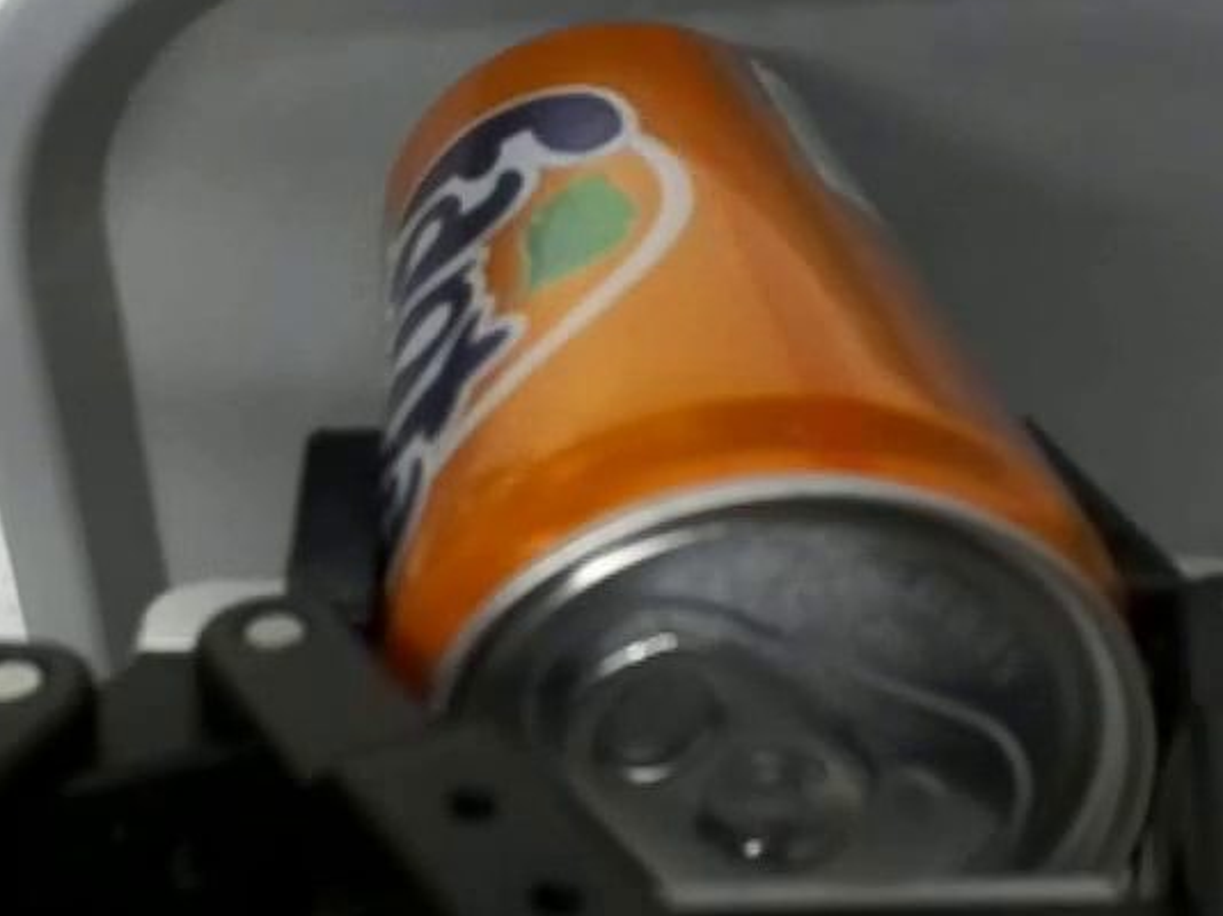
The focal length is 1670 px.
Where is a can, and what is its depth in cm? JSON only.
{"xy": [750, 571], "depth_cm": 12.5}
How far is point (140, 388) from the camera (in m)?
0.253
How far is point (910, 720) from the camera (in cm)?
12.9
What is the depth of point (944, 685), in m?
0.128
